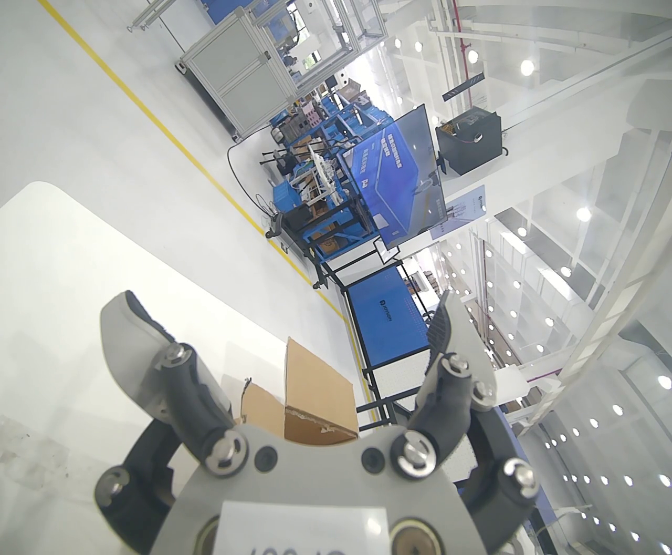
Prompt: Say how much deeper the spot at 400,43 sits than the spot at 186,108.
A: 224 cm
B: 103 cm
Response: A

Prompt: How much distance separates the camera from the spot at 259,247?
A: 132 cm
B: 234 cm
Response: B

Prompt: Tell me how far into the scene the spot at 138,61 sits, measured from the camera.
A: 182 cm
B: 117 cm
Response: A

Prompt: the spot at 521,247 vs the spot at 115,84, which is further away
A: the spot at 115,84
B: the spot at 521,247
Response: B

